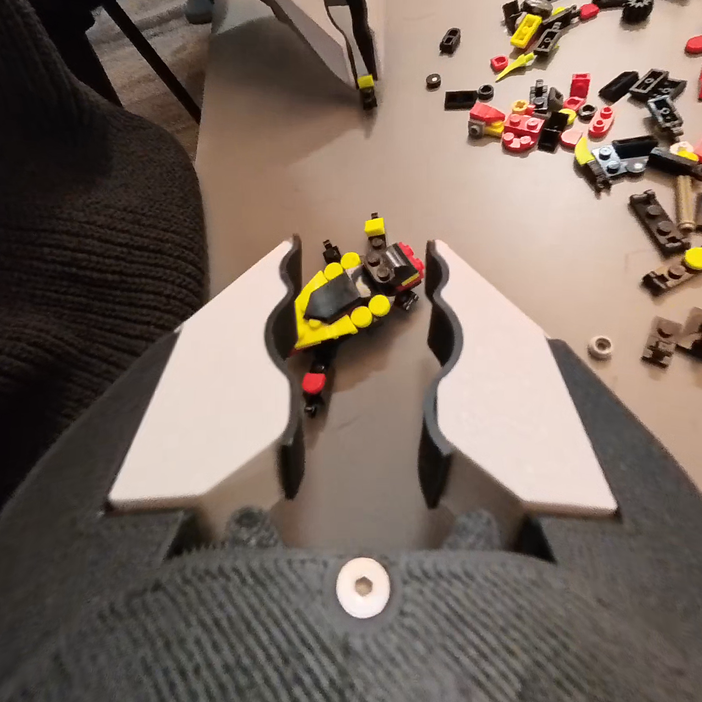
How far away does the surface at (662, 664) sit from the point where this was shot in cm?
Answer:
Approximately 4.9 cm
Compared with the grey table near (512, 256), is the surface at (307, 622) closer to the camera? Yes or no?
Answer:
Yes
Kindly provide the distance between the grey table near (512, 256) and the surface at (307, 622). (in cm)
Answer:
Approximately 16.0 cm
